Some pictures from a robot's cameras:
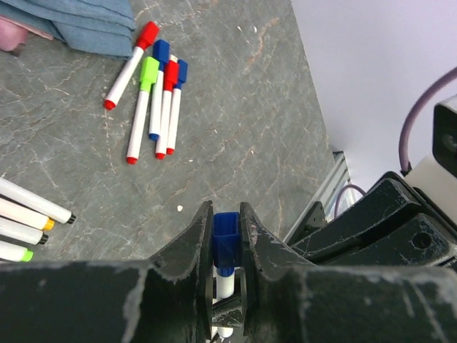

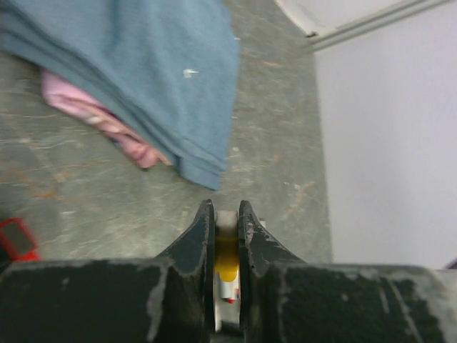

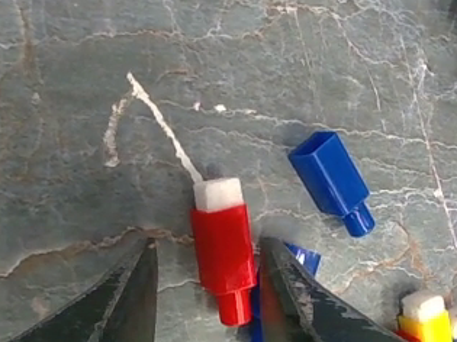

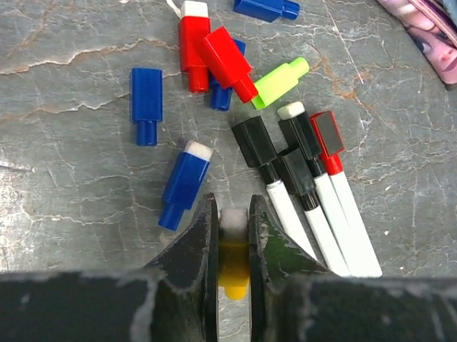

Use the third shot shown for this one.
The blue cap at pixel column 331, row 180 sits 165 millimeters from the camera.
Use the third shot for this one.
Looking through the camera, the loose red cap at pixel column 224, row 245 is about 151 millimeters away.
